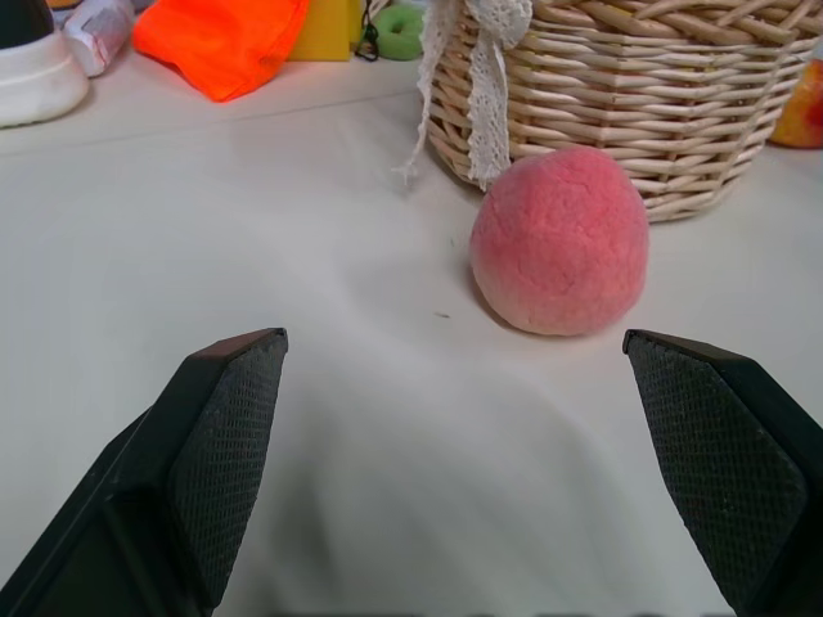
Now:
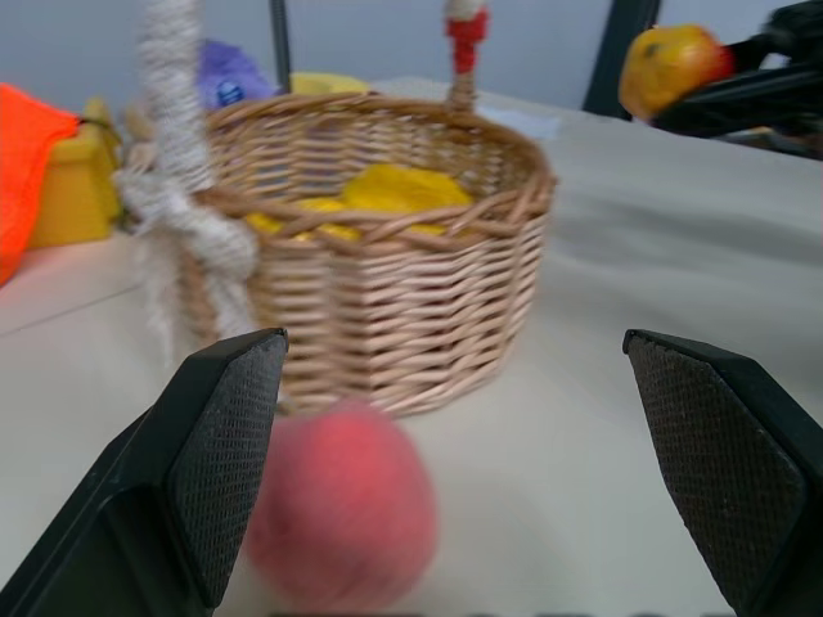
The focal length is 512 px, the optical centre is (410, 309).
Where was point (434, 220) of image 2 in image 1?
[705, 7]
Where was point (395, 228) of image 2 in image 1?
[666, 8]
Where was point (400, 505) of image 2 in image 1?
[632, 228]
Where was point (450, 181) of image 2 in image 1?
hidden
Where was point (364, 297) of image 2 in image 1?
[615, 79]
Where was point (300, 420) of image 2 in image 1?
[554, 150]
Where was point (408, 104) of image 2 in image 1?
out of view
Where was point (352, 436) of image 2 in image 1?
[602, 164]
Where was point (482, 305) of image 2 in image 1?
[721, 122]
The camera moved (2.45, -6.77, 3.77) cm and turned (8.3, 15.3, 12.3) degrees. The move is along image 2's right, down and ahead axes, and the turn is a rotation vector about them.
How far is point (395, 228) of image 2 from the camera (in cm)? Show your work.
Match in image 1: (666, 8)
Lens distortion: small
Corrected for the turn = (666, 8) rotated by (-8.3, -15.3, -12.3) degrees = (450, 91)
Disparity in y = 91 − 228 = -137 px
Pixels from centre = 91 − 309 = -218 px
Depth = (focal length × move down − pixels from centre × move ahead) / disparity = (512 × (-6.77) − (-218) × 3.77) / (-137) = (-3466.24 − (-821.86)) / (-137) = -2644.38 / (-137) = 19.3 cm
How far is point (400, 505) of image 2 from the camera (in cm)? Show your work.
Match in image 1: (632, 228)
Lens distortion: small
Corrected for the turn = (632, 228) rotated by (-8.3, -15.3, -12.3) degrees = (469, 278)
Disparity in y = 278 − 505 = -227 px
Pixels from centre = 278 − 309 = -31 px
Depth = (focal length × move down − pixels from centre × move ahead) / disparity = (512 × (-6.77) − (-31) × 3.77) / (-227) = (-3466.24 − (-116.87)) / (-227) = -3349.37 / (-227) = 14.8 cm
